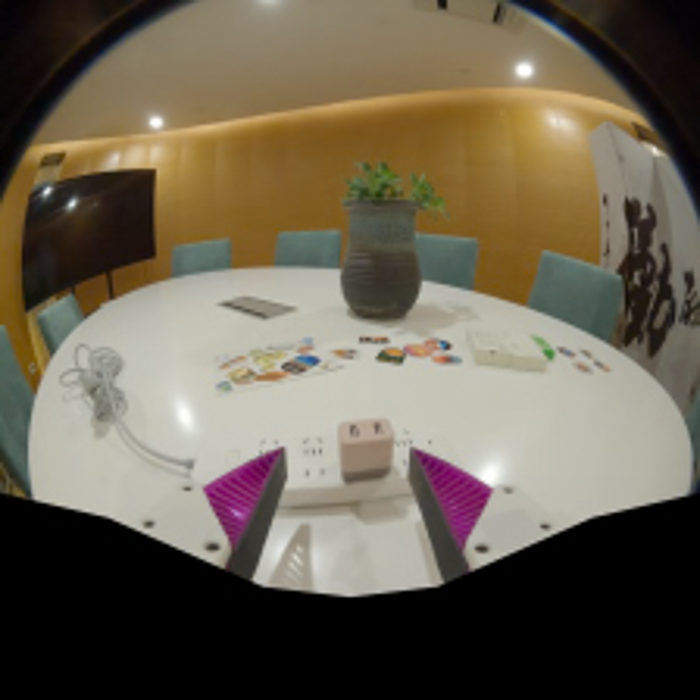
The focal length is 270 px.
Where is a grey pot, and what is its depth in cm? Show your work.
Position in the image: (379, 279)
Endpoints: (348, 259), (417, 259)
Apparent span = 417 − 348 = 69 px
Real span ≈ 15.6 cm
Distance from the camera = focal length × real span ÷ apparent span = 270 × 15.6 ÷ 69 = 61.0 cm
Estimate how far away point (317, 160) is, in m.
2.57
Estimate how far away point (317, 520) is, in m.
0.19
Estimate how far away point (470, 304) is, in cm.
81.7
